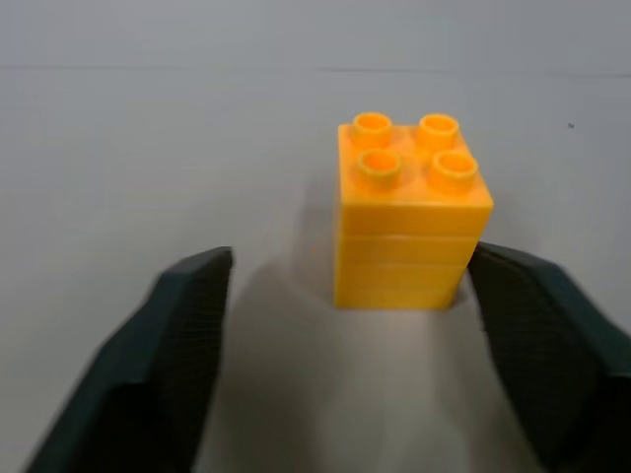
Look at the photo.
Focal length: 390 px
Input: For the cube at [411, 211] and pixel [323, 297], whose distance to the camera is larger?
Output: pixel [323, 297]
Input: How far does the camera sit from pixel [346, 307]? [centimetres] Digits only.
Output: 10.8
Input: From the camera, how far is pixel [385, 412]? [centimetres] Digits only.
Output: 8.9
Input: Report the depth value at pixel [462, 209]. [centimetres] Digits only.
Output: 8.0
Input: Please report the distance between the lens and pixel [448, 421]. [centimetres] Digits only.
Output: 8.7
